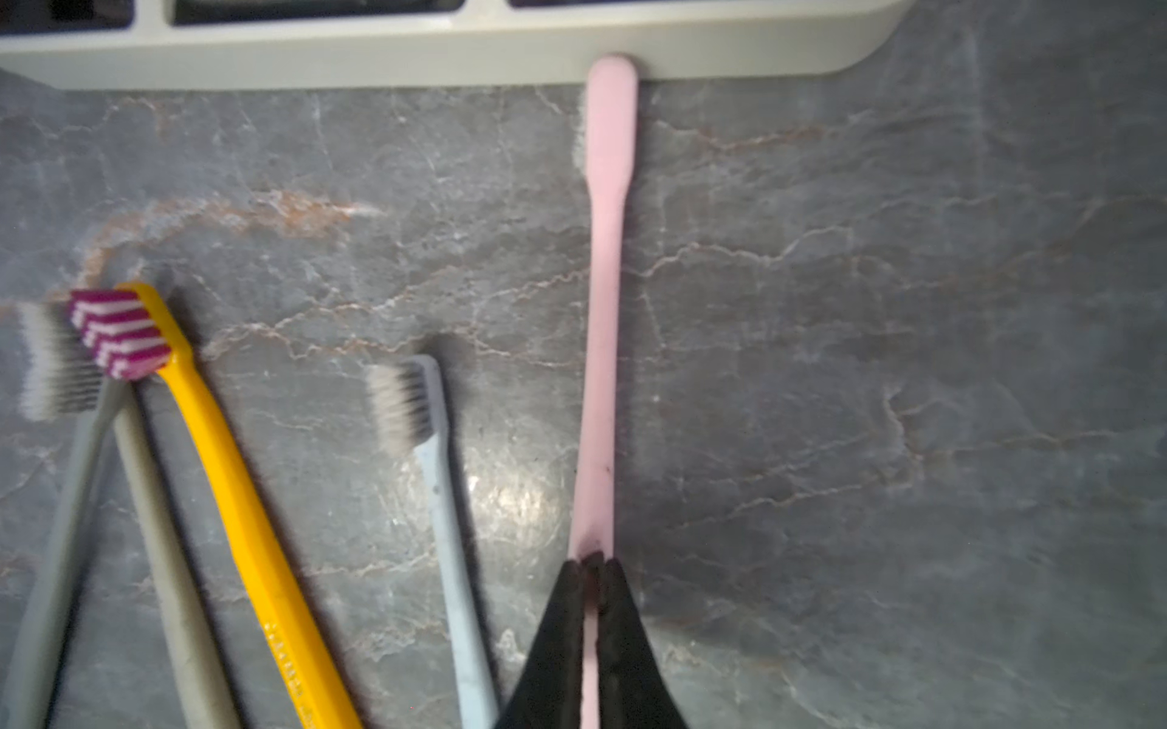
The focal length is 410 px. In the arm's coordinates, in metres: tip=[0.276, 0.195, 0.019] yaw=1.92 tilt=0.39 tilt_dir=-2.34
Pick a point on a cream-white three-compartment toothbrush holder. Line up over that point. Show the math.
Cream-white three-compartment toothbrush holder: at (442, 63)
Spot straight below the gripper: (592, 573)
Gap right in the picture ~ -0.032 m
Gap up in the picture ~ 0.107 m
Picture right, in the arm's axes = (cos(yaw), sin(yaw)) = (cos(1.92), sin(1.92)) = (-0.342, 0.940)
Picture up, in the arm's axes = (-sin(yaw), cos(yaw)) = (-0.940, -0.342)
Move = gap right * picture right + gap up * picture up = -0.032 * (-0.342, 0.940) + 0.107 * (-0.940, -0.342) = (-0.090, -0.067) m
Target = tip + move = (0.276, 0.195) + (-0.090, -0.067) = (0.186, 0.128) m
Distance to move = sqrt((-0.090)**2 + (-0.067)**2) = 0.112 m
Lined up before moving (within 0.02 m)? 0.112 >= 0.02, so no
